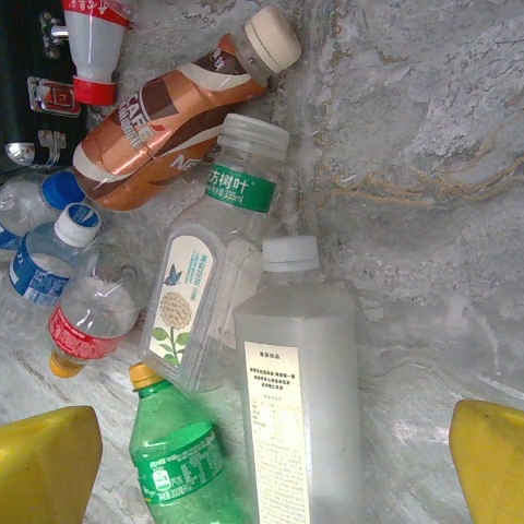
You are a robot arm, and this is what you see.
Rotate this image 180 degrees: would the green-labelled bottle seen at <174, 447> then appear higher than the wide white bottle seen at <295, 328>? Yes
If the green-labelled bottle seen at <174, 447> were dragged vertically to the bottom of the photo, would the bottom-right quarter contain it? No
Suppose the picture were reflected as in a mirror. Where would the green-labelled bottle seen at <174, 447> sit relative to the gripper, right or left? Right
